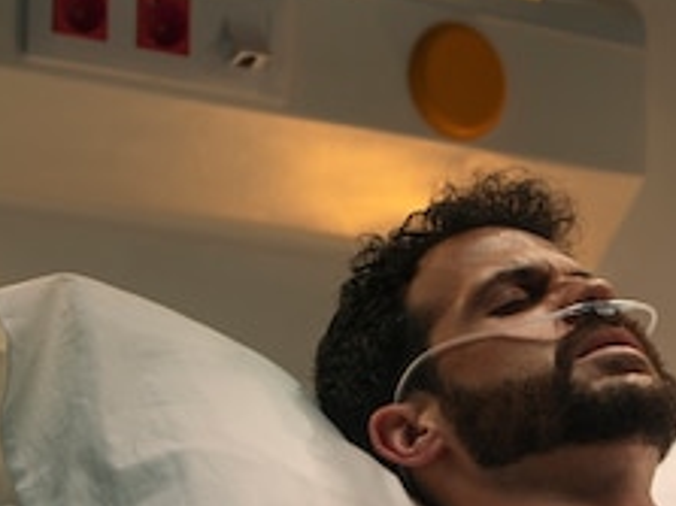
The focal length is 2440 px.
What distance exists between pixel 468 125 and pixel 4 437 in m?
0.75

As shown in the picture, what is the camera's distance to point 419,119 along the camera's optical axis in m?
2.54

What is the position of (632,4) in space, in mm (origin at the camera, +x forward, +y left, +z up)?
(2728, -329, 278)

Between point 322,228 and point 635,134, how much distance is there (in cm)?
36

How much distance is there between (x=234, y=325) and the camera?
8.29 ft

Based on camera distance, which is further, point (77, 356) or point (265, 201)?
point (265, 201)

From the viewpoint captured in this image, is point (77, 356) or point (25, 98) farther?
point (25, 98)

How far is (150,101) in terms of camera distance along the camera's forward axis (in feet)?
7.96

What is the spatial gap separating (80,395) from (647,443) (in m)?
0.50

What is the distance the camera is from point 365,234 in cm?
258

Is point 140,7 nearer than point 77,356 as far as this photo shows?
No

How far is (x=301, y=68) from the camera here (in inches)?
97.8

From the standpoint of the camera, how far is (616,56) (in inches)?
105

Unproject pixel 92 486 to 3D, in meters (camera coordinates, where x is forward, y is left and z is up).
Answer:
(1.93, 0.19, -0.18)

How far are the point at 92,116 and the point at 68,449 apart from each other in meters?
0.55

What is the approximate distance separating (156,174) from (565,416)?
0.57m

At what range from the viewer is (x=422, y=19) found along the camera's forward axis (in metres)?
2.56

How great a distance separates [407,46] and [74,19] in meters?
0.36

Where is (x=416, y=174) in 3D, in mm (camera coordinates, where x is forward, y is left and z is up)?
(2569, -83, 83)

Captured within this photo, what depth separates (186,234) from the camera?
8.24 feet

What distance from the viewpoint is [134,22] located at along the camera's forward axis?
7.92ft
